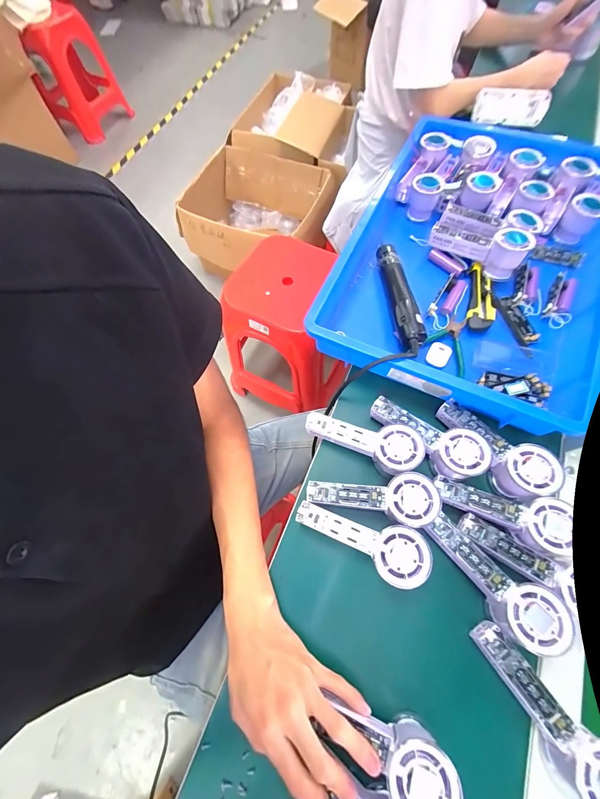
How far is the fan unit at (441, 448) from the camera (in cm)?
39.6
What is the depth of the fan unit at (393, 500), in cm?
37.3
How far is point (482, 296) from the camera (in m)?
0.486
